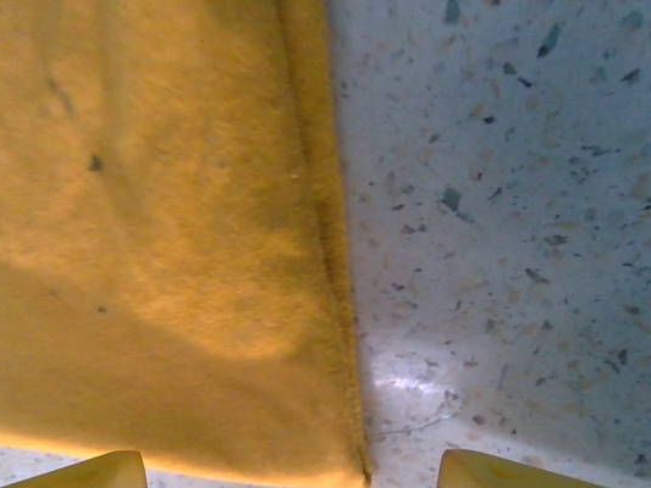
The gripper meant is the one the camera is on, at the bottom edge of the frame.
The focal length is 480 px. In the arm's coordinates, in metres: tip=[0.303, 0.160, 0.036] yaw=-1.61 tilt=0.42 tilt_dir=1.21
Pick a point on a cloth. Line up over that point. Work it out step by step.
Cloth: pixel (120, 277)
Where the gripper would land: (325, 419)
Offset right in the picture ≈ -0.051 m
Offset up in the picture ≈ 0.030 m
Picture right, in the arm's axes = (cos(yaw), sin(yaw)) = (cos(-1.61), sin(-1.61)) = (-0.039, -0.999)
Picture up, in the arm's axes = (-sin(yaw), cos(yaw)) = (0.999, -0.039)
Move = offset right * picture right + offset up * picture up = -0.051 * (-0.039, -0.999) + 0.030 * (0.999, -0.039) = (0.032, 0.050) m
New position = tip + move = (0.303, 0.160) + (0.032, 0.050) = (0.335, 0.210) m
Length of the move = sqrt(0.032^2 + 0.050^2) = 0.059 m
Already lined up (within 0.02 m)? 0.059 >= 0.02, so no
